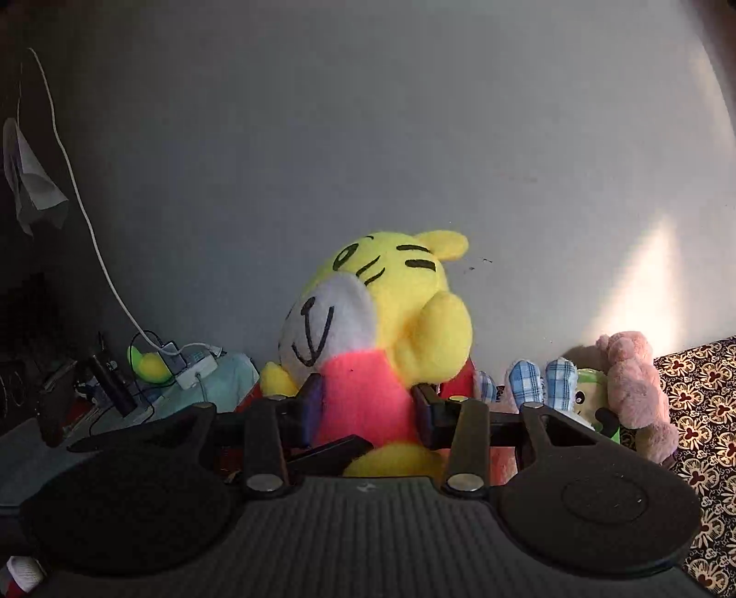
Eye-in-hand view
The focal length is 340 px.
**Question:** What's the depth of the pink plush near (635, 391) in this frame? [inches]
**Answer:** Its depth is about 8.0in.

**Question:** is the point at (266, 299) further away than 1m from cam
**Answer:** No

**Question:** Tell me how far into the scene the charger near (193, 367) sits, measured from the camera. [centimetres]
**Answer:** Maybe 65.2cm.

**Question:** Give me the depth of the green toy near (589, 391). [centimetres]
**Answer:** The green toy near (589, 391) sits about 25.8cm away.

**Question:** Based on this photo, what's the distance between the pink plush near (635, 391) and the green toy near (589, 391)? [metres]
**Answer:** It's about 0.057m.

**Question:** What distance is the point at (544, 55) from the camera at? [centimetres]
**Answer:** It's 24.0cm away.

